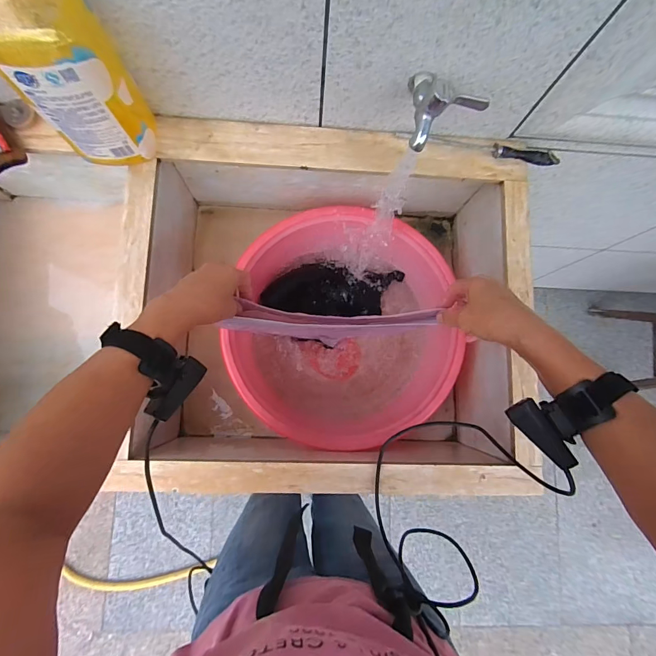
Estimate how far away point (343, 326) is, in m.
0.489
